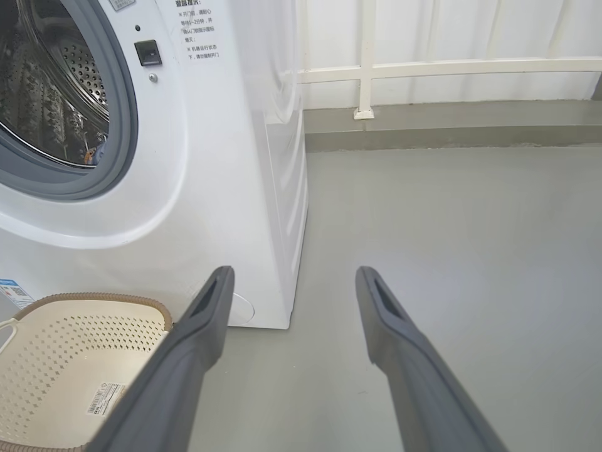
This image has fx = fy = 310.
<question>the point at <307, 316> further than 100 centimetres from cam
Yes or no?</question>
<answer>no</answer>
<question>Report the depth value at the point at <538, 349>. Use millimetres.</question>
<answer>Its depth is about 502 millimetres.</answer>
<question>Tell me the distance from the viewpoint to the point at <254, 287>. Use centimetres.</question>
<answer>Close to 48.3 centimetres.</answer>
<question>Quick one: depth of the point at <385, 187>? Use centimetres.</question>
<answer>Close to 90.7 centimetres.</answer>
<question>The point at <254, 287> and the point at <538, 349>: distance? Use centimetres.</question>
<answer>Roughly 47.1 centimetres.</answer>
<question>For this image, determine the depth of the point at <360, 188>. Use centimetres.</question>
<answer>Depth: 92.0 centimetres.</answer>
